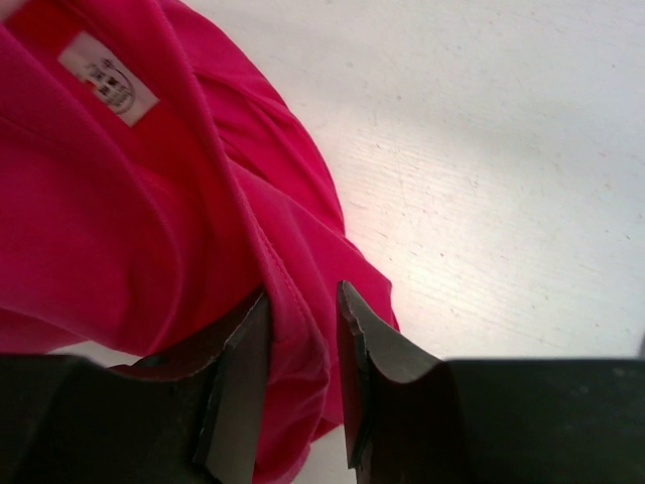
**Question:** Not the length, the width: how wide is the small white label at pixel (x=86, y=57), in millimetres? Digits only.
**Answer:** 14

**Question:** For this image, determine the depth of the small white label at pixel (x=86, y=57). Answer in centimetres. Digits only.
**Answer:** 13.3

